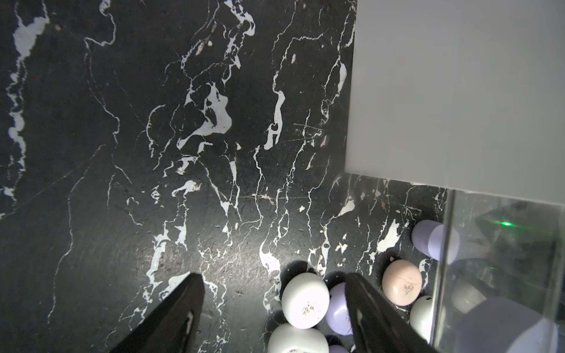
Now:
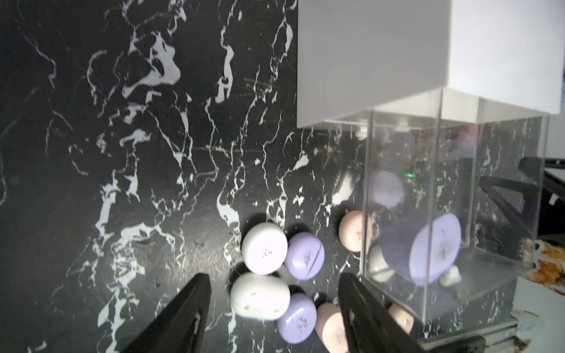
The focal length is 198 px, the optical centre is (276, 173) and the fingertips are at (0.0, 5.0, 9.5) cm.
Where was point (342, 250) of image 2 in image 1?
[386, 302]
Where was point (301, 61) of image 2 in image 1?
[354, 102]
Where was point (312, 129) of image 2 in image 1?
[360, 173]
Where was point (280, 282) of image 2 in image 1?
[319, 336]
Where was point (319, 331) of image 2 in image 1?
out of view
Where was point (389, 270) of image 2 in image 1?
out of view
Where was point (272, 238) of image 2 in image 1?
[314, 294]
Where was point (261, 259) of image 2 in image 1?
[302, 315]
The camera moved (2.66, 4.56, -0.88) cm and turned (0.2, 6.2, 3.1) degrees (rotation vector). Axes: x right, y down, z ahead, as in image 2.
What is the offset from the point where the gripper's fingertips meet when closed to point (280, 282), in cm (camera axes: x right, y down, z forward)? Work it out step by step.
Same point in image 1: (319, 336)
Lens distortion: small
With the camera's turn undone = (319, 336) rotated by (-0.2, -6.2, -3.1) degrees = (306, 332)
Shift in y = 332 - 282 = 50 px
Pixels from centre = 332 - 173 = 159 px
Depth = (focal length * move down - pixels from centre * move ahead) / shift = (198 * 4.56 - 159 * (-0.88)) / 50 = (902.88 - (-139.92)) / 50 = 1042.8 / 50 = 20.9 cm
Right of the camera ~ 0.4 cm
Down from the camera ~ 10.9 cm
Offset = (right, down, depth) - fingertips = (0.4, 10.9, 20.9) - (0.0, 5.0, 9.5) = (0.4, 5.9, 11.4) cm
Would the fingertips close on that exact spot? no
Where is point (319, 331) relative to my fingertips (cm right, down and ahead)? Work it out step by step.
Same point in image 1: out of view, so can't triangulate
Depth by eye ~ 24.2 cm
Right of the camera ~ 5.3 cm
Down from the camera ~ 18.2 cm
Offset = (right, down, depth) - fingertips = (5.3, 18.2, 24.2) - (0.0, 5.0, 9.5) = (5.3, 13.2, 14.7) cm
Would the fingertips close on that exact spot? no
